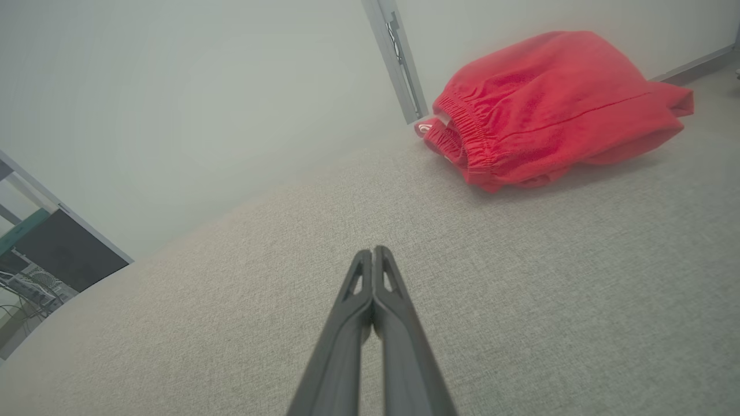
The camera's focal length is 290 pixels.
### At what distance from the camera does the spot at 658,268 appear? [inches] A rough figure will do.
That's 6 in.

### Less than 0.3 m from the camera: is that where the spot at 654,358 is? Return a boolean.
true

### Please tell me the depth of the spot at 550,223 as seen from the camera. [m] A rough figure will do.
The depth is 0.21 m.

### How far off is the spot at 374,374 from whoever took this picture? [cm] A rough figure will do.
Approximately 17 cm.

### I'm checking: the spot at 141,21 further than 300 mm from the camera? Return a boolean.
true

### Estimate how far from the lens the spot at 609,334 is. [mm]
148 mm.

